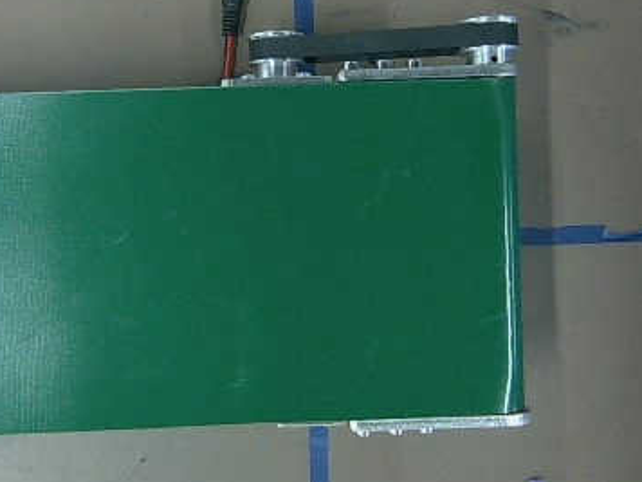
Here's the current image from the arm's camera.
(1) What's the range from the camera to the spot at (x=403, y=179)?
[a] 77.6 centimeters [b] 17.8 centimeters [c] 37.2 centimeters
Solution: [c]
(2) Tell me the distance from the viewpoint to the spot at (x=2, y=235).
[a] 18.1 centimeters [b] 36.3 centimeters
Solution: [b]
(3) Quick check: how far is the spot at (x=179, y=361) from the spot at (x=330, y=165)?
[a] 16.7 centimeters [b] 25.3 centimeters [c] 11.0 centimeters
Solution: [c]
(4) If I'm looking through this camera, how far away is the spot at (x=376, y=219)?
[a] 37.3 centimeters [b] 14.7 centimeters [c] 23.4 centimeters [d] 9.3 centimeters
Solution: [a]
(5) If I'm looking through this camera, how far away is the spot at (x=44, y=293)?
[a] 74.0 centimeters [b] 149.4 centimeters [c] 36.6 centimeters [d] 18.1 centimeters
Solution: [c]
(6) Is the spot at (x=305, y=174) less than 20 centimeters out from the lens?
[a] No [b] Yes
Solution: [a]
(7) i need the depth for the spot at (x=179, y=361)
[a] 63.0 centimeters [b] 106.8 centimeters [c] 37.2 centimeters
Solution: [c]
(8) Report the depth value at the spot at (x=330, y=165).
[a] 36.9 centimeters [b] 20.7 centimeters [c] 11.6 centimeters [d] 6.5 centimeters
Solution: [a]
